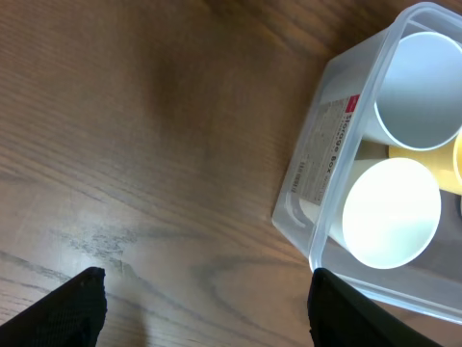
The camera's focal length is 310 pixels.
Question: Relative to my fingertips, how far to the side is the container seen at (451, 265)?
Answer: 0.271 m right, more or less.

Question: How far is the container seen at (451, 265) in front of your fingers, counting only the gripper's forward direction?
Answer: Approximately 0.188 m.

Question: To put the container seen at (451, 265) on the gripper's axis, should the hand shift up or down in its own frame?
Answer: The gripper should go down.

